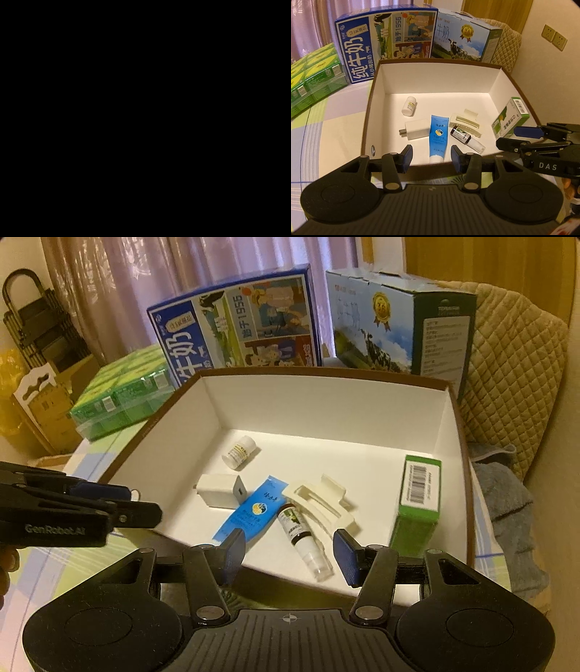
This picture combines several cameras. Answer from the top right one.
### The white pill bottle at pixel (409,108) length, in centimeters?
5.3

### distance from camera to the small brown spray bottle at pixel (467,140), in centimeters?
29.2

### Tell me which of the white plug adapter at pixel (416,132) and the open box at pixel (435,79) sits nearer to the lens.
white plug adapter

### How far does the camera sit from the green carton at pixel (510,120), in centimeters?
26.6

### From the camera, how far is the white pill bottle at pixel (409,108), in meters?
0.324

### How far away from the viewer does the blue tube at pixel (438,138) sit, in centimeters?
30.0

